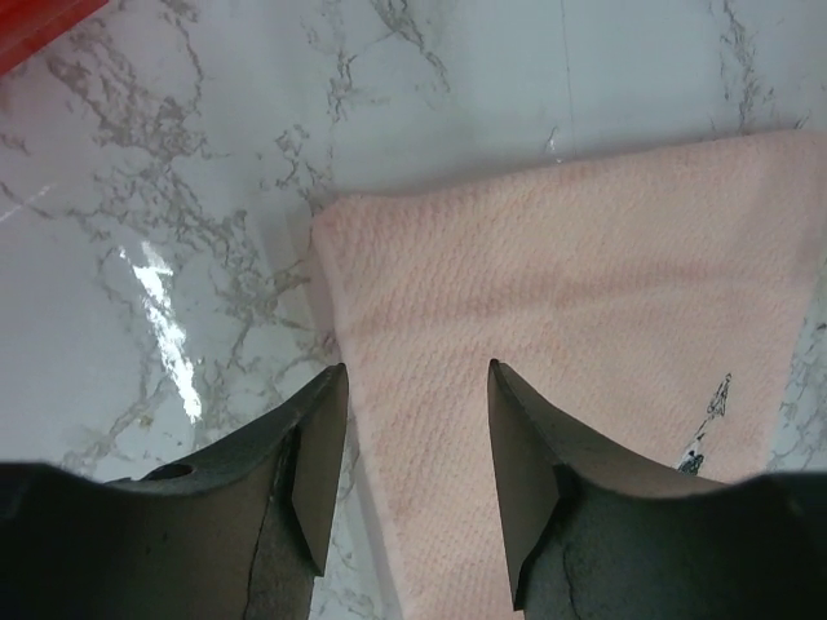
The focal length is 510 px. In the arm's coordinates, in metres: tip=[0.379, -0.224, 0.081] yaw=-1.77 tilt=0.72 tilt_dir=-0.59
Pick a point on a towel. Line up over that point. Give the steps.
Towel: at (641, 283)
Spot straight below the gripper: (369, 326)
Offset right in the picture ≈ 0.140 m
Offset up in the picture ≈ 0.008 m
Picture right, in the arm's axes = (cos(yaw), sin(yaw)) = (cos(-1.77), sin(-1.77)) = (-0.198, -0.980)
Picture up, in the arm's axes = (-sin(yaw), cos(yaw)) = (0.980, -0.198)
Move = offset right × picture right + offset up × picture up = 0.140 × (-0.198, -0.980) + 0.008 × (0.980, -0.198) = (-0.020, -0.139) m
Goal = tip + move = (0.379, -0.224) + (-0.020, -0.139) = (0.359, -0.363) m
Length of the move = √((-0.020)² + (-0.139)²) = 0.140 m
Lined up already (within 0.02 m)? 0.140 ≥ 0.02, so no
